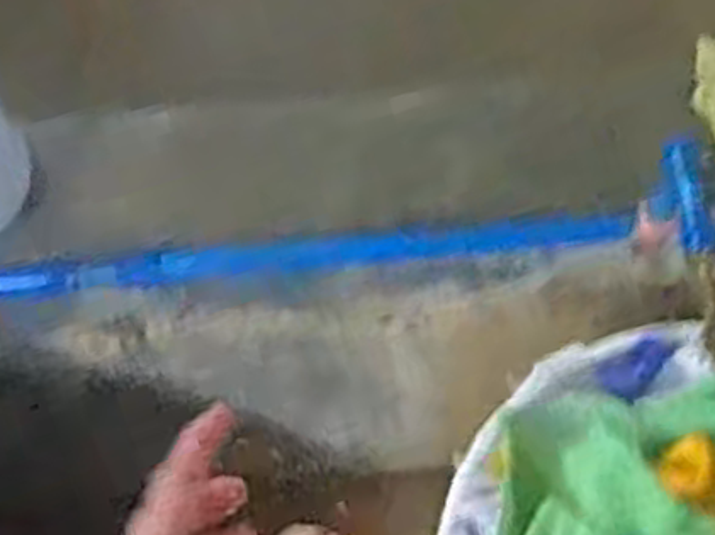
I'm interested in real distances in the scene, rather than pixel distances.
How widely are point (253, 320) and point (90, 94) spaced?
5.429 ft

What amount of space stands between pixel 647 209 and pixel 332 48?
6.243 feet

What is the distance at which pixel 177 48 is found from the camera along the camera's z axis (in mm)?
2752

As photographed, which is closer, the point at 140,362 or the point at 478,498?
the point at 478,498

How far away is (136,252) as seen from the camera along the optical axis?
3.664 ft

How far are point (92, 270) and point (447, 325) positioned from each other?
1.139ft

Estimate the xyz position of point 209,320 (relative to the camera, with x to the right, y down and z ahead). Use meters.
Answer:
(-0.147, 0.052, 1.202)

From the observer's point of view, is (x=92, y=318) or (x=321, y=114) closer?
(x=321, y=114)

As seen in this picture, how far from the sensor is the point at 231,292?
117.0cm

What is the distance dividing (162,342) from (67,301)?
4.83 inches

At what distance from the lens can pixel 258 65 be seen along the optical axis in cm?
284.0

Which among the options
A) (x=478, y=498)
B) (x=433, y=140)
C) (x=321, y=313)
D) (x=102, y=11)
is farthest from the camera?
(x=102, y=11)

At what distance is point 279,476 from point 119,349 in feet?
0.880

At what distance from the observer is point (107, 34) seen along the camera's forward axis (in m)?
2.690

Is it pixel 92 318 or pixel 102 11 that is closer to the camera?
pixel 92 318

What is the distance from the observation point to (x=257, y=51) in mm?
2805

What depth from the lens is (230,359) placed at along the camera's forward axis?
125.0 centimetres

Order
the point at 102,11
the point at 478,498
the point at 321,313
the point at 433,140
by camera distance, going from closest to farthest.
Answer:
the point at 478,498 → the point at 433,140 → the point at 321,313 → the point at 102,11

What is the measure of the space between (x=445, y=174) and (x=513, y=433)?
24.8cm

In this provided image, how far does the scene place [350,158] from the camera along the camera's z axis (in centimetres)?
105.9

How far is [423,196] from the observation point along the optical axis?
107.7 centimetres

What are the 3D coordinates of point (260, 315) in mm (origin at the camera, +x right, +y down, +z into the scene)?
(-96, 47, 1197)

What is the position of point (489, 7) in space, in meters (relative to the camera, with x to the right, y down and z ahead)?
(0.321, -0.630, 2.800)
